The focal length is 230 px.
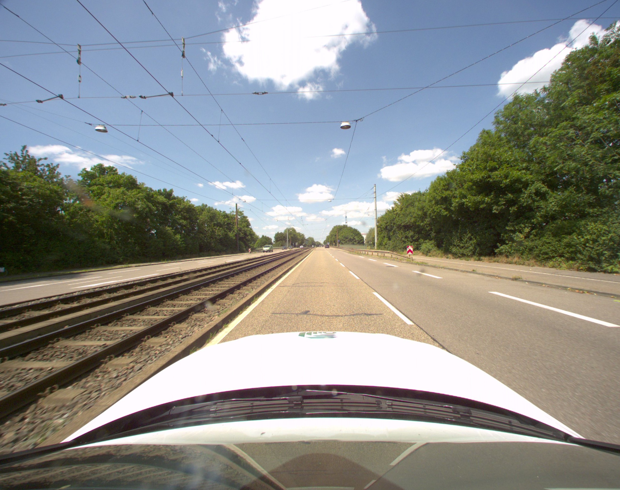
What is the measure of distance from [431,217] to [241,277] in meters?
19.4

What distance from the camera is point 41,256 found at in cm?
2011

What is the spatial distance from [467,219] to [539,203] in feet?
17.2

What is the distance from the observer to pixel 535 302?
19.2ft

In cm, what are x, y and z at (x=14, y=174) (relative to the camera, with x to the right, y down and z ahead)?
(-2621, -595, 2030)

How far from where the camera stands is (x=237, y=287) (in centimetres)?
815

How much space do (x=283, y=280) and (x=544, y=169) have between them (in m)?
15.1

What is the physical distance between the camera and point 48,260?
20461mm

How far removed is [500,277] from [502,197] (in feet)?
23.2

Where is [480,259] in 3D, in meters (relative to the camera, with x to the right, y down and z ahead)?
(11.80, 1.14, 16.42)

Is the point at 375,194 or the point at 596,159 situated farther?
the point at 375,194

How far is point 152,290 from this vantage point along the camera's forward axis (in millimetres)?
7233

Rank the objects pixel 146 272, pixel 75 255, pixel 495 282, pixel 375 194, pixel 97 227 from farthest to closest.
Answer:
pixel 375 194, pixel 97 227, pixel 75 255, pixel 146 272, pixel 495 282

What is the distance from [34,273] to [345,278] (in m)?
24.4

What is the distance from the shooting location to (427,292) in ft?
23.4

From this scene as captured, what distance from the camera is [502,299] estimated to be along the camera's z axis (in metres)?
6.16

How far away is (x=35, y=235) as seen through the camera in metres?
19.6

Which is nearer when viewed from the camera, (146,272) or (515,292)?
(515,292)

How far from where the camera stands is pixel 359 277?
1062cm

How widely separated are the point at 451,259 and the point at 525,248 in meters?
5.44

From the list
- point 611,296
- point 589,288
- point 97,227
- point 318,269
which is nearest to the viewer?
point 611,296

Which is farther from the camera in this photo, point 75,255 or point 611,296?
point 75,255

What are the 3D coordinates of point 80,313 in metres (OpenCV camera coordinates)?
(-4.96, 1.47, 4.92)
